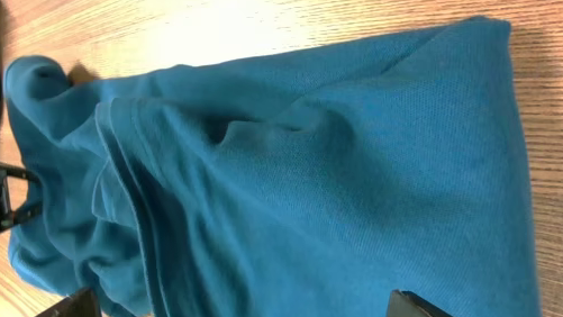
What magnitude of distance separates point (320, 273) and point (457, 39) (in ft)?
0.45

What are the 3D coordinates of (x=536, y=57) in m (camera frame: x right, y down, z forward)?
(0.112, -0.044, 0.171)

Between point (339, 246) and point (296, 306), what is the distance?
5.4 cm

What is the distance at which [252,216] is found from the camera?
8.87 inches

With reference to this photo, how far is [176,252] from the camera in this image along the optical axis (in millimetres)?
245

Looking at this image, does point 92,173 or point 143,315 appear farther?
point 92,173

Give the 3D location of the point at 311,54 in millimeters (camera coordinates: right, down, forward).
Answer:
(17, -60, 215)

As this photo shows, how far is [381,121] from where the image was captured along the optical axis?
186mm

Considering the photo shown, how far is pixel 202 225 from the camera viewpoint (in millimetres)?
242

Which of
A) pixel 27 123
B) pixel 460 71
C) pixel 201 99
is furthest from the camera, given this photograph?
pixel 27 123

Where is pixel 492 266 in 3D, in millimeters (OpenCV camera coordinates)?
(92, 48, 164)

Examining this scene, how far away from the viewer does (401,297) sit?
0.09 metres

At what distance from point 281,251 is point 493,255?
0.11 metres

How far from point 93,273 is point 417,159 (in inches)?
11.32

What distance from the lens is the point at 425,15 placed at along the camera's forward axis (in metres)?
0.19

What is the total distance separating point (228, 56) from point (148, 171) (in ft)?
0.32

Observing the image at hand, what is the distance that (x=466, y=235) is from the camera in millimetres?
167

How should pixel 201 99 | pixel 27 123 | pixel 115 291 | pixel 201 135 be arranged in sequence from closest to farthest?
pixel 201 135 → pixel 201 99 → pixel 115 291 → pixel 27 123

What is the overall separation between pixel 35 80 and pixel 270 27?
0.23 m

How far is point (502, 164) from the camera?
0.16 metres

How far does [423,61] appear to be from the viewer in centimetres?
17.9

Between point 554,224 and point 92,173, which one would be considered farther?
point 92,173
